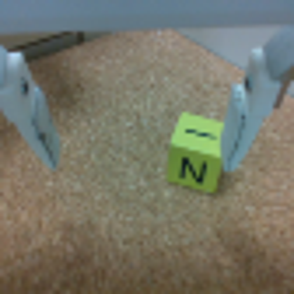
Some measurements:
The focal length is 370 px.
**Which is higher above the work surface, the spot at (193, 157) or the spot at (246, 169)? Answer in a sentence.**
It's the spot at (193, 157).

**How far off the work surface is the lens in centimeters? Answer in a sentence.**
The camera is at 19.2 centimeters.

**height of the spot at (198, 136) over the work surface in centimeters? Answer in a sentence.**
It's 3.4 centimeters up.

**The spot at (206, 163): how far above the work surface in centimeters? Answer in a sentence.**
Its height is 2.6 centimeters.

